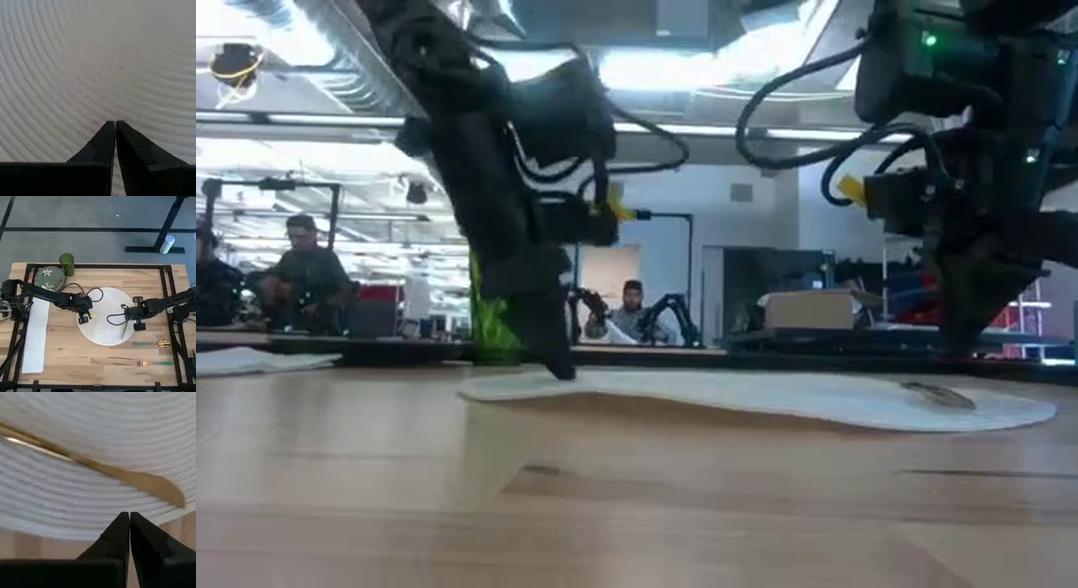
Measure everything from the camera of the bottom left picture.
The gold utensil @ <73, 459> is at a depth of 12.1 centimetres.
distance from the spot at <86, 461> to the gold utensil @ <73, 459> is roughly 0.8 centimetres
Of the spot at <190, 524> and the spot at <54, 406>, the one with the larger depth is the spot at <190, 524>.
